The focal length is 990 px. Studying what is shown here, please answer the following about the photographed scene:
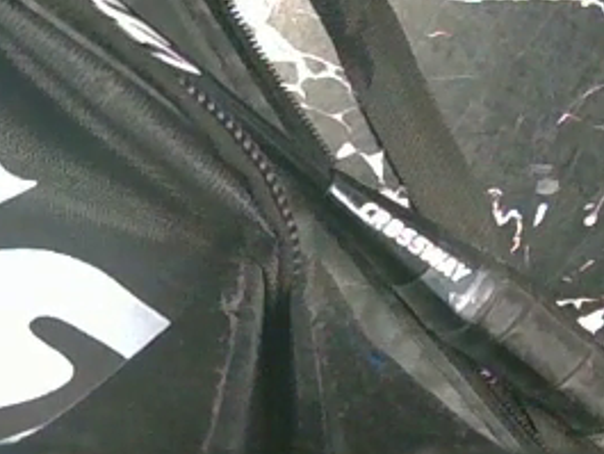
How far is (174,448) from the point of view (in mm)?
78

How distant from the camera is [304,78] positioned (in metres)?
0.235

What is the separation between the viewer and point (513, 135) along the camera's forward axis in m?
0.261

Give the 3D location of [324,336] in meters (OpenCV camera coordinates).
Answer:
(0.002, 0.011, 0.106)

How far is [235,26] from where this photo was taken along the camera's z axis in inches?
8.90

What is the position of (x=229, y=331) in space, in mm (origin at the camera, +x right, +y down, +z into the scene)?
(-8, 11, 108)

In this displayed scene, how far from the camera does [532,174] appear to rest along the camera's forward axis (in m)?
0.266

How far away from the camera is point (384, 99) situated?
244mm

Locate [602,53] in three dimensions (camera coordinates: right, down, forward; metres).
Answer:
(0.081, -0.047, 0.263)

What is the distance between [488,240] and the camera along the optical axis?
0.267 meters

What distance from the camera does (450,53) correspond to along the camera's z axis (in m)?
0.247

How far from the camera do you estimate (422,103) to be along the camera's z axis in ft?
0.815
